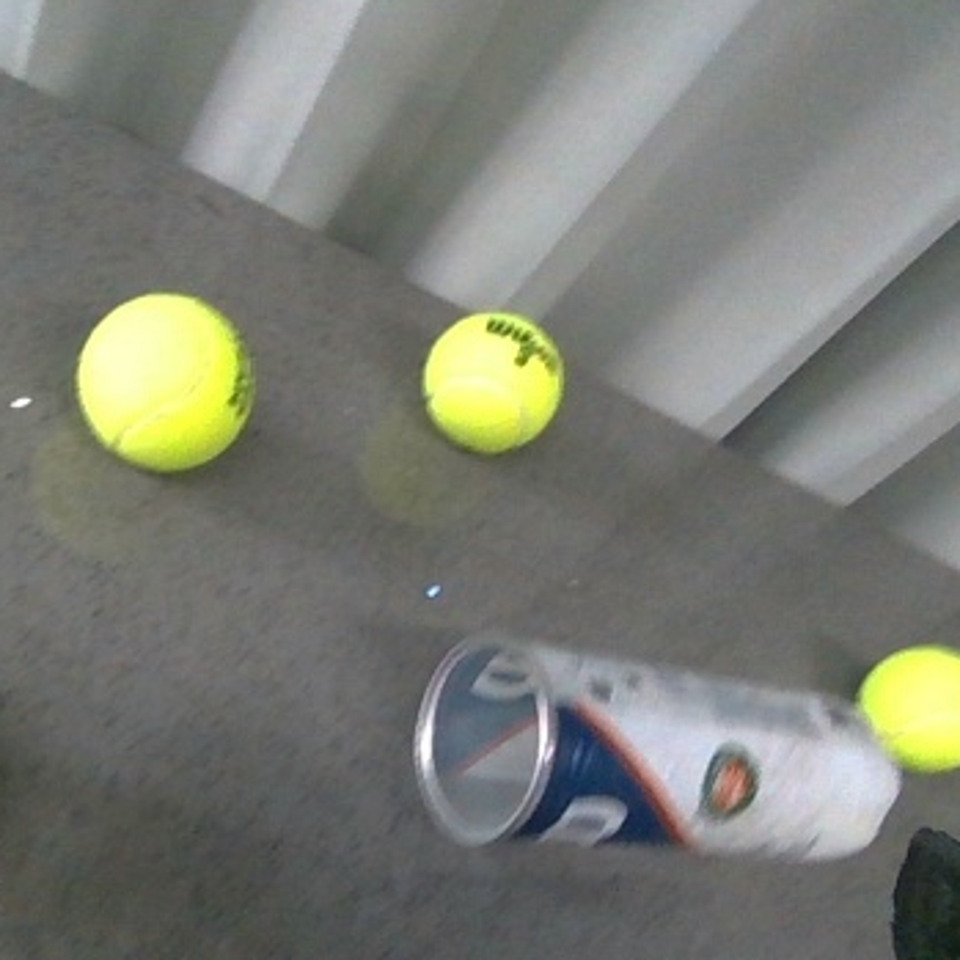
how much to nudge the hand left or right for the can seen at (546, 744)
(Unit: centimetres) Approximately 5.7 cm to the right.
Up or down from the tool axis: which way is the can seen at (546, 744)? You'd move down.
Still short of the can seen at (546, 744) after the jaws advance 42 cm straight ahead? nope
